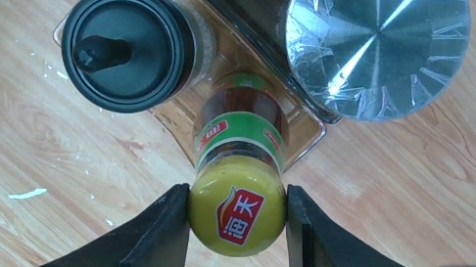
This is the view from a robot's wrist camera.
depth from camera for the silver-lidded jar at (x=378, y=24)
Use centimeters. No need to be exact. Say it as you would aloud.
fifteen centimetres
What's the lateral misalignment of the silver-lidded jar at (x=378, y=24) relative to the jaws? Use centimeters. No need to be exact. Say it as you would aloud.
right five centimetres
